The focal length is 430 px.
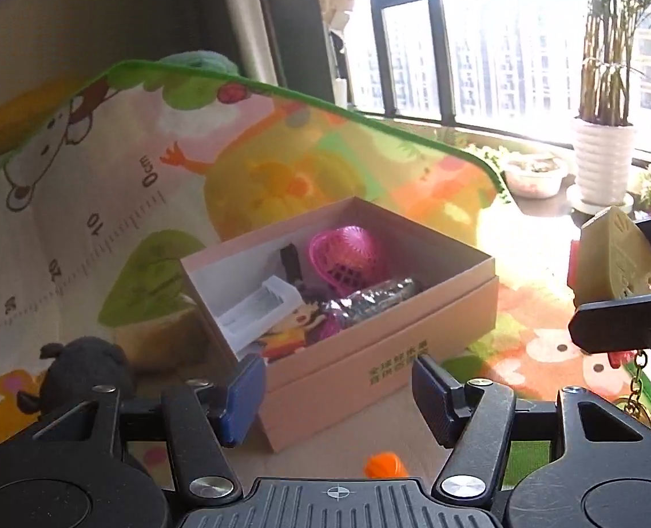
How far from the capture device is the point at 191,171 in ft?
1.65

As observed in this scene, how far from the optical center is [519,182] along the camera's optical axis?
1865mm

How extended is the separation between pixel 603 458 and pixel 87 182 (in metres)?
0.62

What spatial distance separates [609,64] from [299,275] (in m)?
1.63

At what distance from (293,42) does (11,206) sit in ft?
2.67

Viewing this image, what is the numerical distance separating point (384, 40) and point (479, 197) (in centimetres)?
297.8

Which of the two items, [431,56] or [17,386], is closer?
[17,386]

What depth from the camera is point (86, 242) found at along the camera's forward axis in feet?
1.68

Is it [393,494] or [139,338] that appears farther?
[139,338]

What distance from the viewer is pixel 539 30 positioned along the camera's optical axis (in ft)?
6.25

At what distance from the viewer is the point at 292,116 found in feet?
1.70

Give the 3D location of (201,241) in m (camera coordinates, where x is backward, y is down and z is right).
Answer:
(-0.495, -0.027, -0.148)

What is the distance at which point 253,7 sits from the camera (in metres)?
0.74

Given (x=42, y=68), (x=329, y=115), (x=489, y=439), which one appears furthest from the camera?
(x=42, y=68)

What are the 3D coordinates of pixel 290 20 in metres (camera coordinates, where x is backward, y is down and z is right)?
(-1.010, -0.649, -0.097)

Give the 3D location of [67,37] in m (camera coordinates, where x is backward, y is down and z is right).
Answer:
(-0.988, -0.679, -0.785)

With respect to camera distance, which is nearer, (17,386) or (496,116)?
(17,386)

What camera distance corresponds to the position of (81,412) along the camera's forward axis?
80mm

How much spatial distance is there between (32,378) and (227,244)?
243 mm

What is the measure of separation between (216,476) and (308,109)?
1.686 ft

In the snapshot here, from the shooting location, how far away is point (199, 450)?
73 millimetres

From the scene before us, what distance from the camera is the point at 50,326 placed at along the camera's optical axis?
458 millimetres

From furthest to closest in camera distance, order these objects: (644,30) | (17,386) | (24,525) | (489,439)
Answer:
(644,30)
(17,386)
(489,439)
(24,525)
